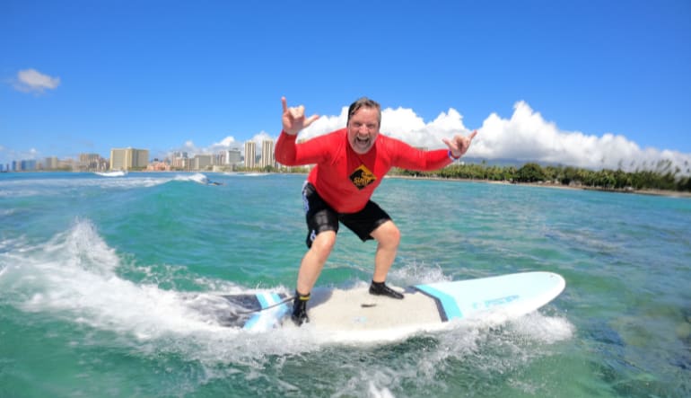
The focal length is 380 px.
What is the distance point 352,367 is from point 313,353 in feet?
1.33

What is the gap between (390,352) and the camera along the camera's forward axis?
3629 mm

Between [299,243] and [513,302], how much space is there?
236 inches

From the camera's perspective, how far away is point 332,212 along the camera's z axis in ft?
13.3

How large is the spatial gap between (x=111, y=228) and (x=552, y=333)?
1026 cm

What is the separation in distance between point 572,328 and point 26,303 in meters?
6.44

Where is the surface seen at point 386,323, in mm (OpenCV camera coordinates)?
(421, 1285, 3938)

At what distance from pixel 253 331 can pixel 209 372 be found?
27.4 inches

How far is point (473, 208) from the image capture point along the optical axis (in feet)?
73.7

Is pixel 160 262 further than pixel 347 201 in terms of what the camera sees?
Yes

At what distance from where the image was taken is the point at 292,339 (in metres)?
3.67

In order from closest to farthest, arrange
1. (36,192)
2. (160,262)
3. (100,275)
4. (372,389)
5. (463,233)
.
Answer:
(372,389)
(100,275)
(160,262)
(463,233)
(36,192)

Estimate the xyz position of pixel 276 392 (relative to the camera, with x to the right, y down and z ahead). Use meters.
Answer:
(-0.52, 1.47, 2.91)

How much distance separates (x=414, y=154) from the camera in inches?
161

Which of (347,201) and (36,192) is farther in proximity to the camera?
(36,192)

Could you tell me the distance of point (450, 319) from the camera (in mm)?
4172

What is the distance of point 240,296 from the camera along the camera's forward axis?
4512 millimetres

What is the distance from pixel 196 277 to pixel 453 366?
4507 millimetres

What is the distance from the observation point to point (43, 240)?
845cm

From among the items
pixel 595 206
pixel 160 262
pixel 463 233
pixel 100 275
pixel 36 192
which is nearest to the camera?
pixel 100 275

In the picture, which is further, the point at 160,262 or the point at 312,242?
the point at 160,262

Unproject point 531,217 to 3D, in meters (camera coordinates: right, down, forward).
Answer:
(9.02, 0.91, 18.52)

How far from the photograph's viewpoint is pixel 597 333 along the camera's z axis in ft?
14.9
